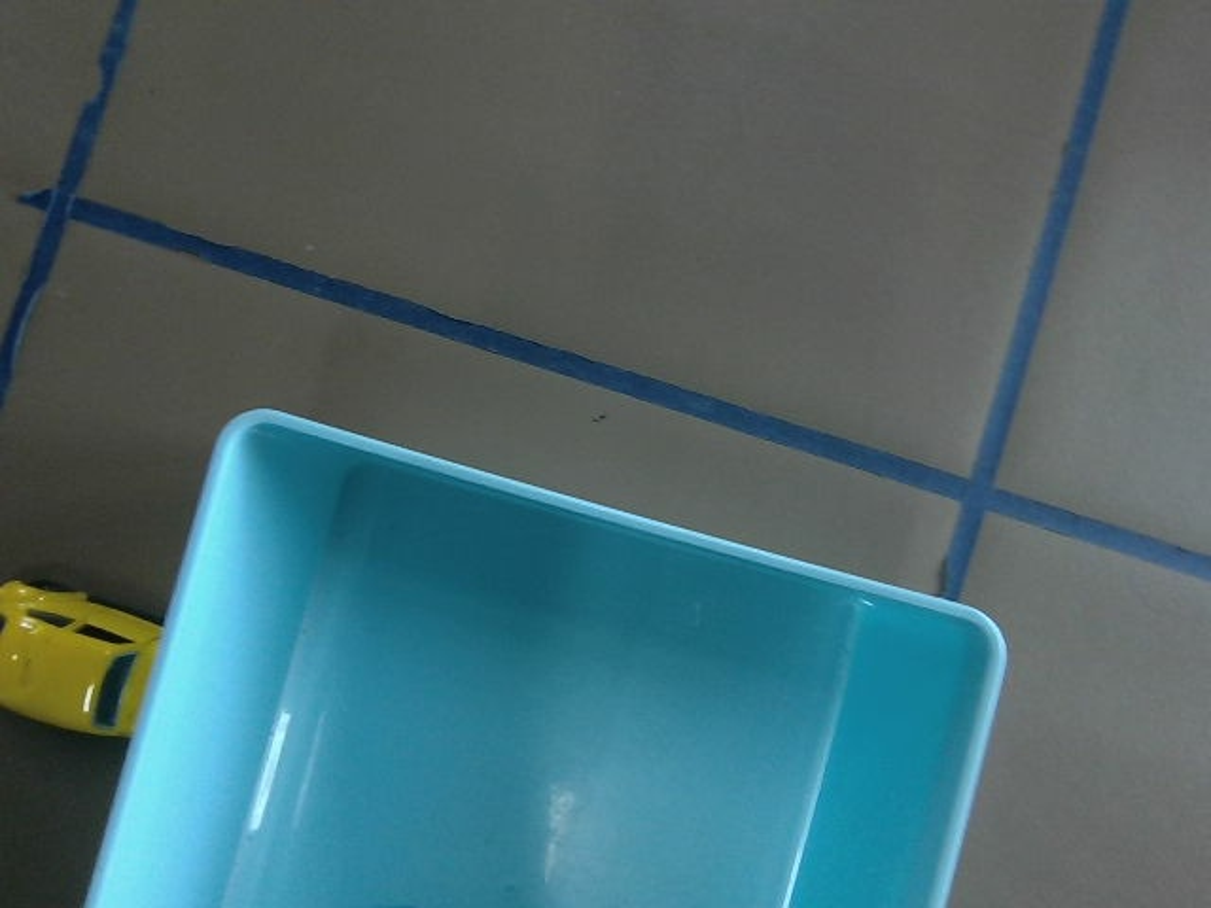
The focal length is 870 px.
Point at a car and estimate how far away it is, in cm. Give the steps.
Pixel: (78, 657)
Edge pixels: (54, 724), (84, 593)
Size in the image = √((84 - 54)² + (724 - 593)²) = 134 px
True size ≈ 5.4 cm
Distance from the camera = focal length · true size / size in the image = 870 · 5.4 / 134 = 35.1 cm
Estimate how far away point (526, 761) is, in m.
0.362
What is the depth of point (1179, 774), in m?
0.367
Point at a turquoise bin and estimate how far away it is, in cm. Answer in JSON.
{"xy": [447, 685], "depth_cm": 36.4}
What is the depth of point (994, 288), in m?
0.375
